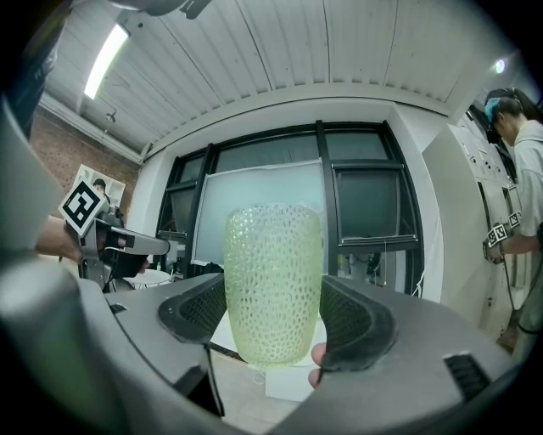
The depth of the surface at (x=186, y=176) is 2.1 metres.
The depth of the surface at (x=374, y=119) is 1.2 metres.
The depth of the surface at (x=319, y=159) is 1.4 metres.
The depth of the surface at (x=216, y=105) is 1.5 metres.
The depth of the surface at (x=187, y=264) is 1.4 metres.
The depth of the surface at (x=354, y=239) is 1.0 metres.
